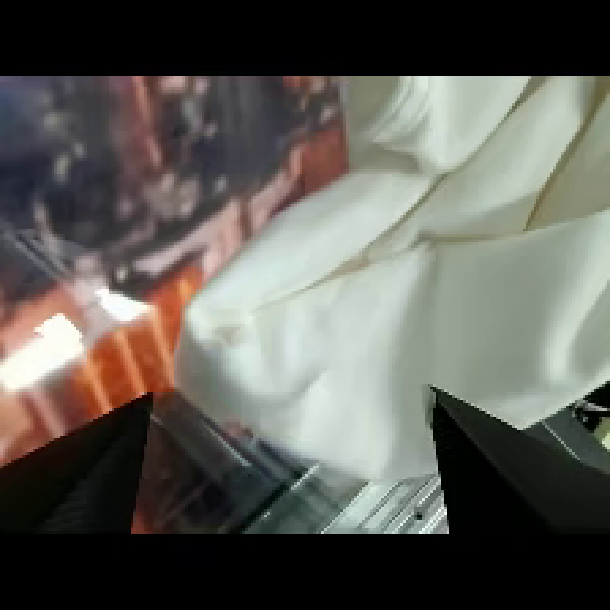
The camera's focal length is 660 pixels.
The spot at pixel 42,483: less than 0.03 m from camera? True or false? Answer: false
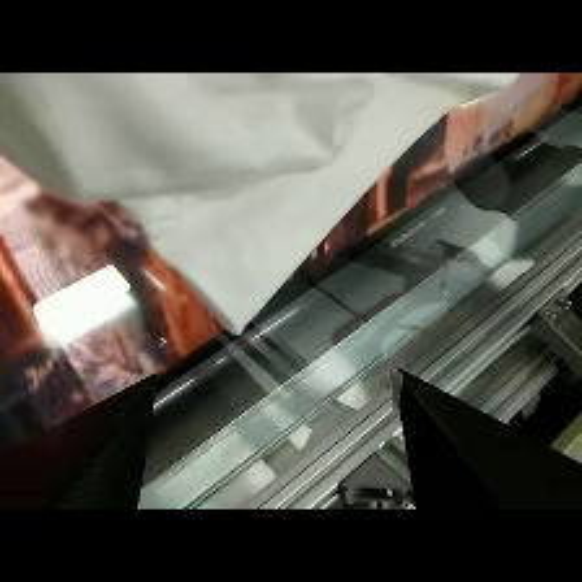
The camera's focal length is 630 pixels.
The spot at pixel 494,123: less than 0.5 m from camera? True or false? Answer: true
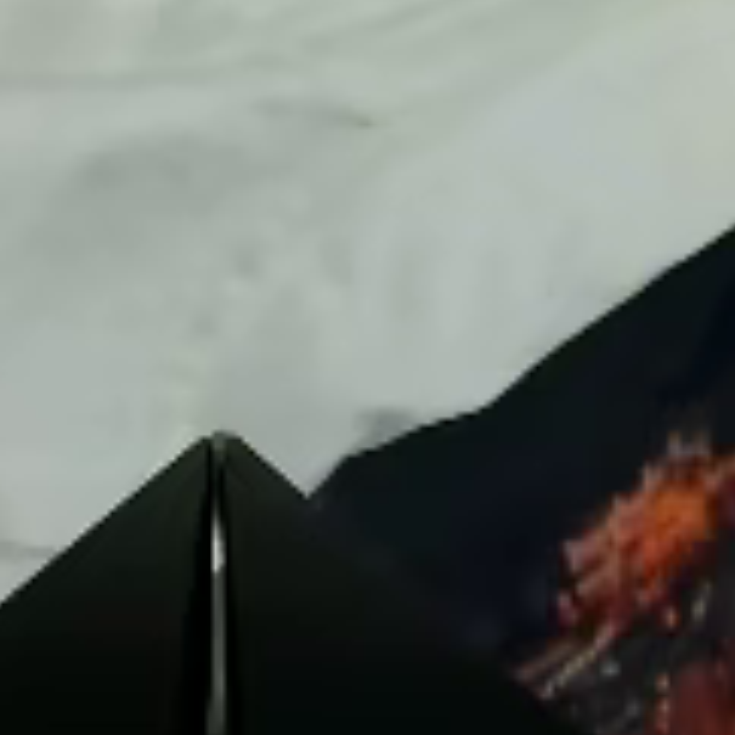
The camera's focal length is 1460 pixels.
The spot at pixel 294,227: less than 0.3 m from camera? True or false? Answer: false
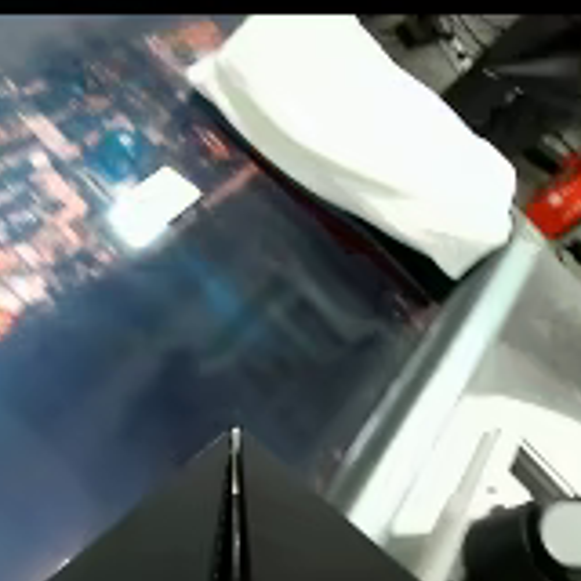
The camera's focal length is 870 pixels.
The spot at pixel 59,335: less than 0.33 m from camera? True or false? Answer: false
